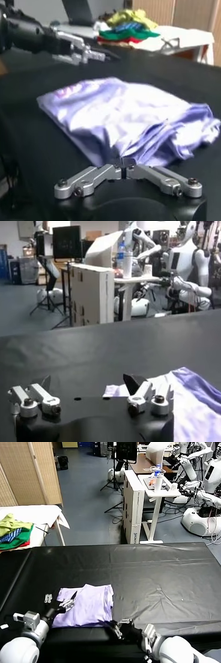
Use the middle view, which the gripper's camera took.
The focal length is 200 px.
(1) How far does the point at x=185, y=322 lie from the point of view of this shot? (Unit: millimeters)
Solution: Looks like 692 mm.
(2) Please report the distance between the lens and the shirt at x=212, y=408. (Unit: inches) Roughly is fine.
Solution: It's roughly 12 in from the lens.
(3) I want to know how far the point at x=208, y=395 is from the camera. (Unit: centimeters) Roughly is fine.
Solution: About 33 cm.
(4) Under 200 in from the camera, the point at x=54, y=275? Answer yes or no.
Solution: yes
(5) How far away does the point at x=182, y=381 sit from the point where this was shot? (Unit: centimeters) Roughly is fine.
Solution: Approximately 37 cm.
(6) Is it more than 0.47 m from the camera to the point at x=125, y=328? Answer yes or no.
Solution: yes
